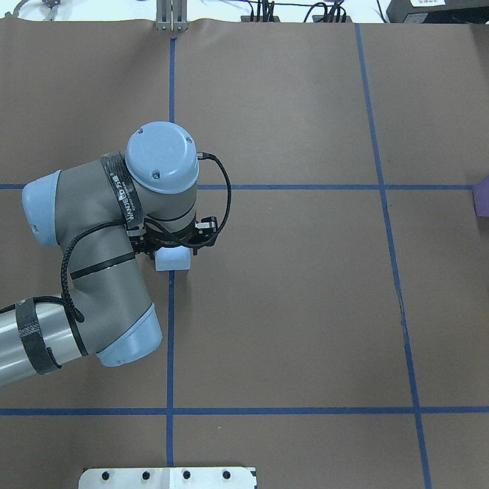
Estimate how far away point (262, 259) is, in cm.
85.1
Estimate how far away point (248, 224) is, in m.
0.871
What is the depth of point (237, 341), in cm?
79.5
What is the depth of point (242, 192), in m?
0.897
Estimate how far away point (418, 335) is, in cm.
80.2
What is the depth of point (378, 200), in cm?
89.4
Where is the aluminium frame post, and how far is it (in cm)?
(171, 15), 99.2 cm
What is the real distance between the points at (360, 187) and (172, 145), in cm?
53.7
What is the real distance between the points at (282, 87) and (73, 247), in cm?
67.6
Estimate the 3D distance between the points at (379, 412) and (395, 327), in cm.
14.4
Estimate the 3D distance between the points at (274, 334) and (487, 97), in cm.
68.3
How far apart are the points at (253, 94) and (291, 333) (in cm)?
49.4
